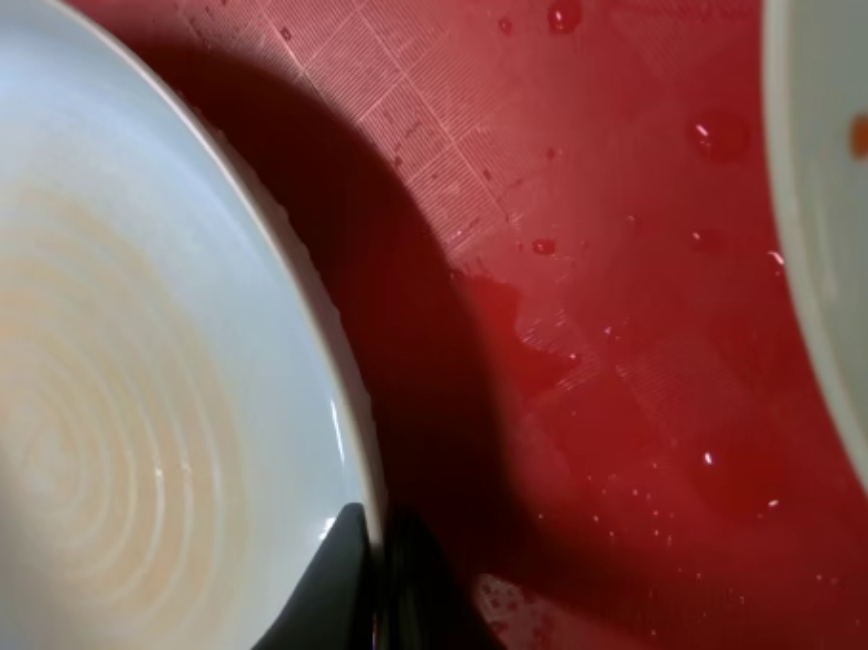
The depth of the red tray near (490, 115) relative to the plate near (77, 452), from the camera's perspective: closer.
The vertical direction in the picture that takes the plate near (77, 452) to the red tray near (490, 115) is up.
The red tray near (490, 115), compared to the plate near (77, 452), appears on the right side in the image.
